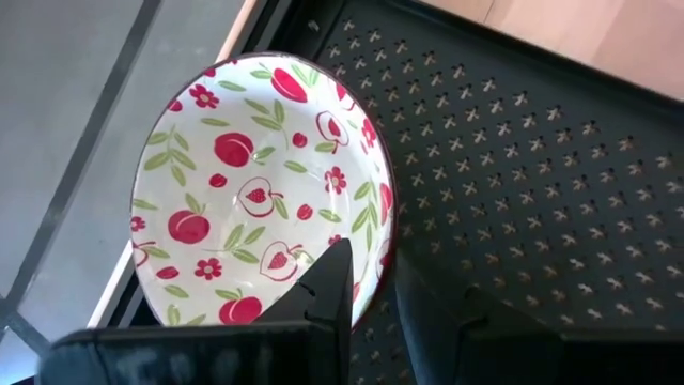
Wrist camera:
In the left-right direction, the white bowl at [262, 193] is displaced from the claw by 2 inches left.
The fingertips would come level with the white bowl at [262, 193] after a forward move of 3 inches.
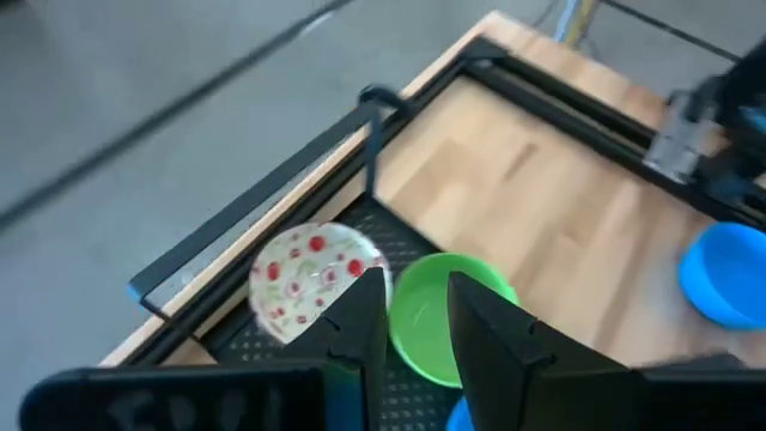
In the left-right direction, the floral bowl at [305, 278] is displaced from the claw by 4 inches left.
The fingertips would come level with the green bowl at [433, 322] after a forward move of 9 inches.
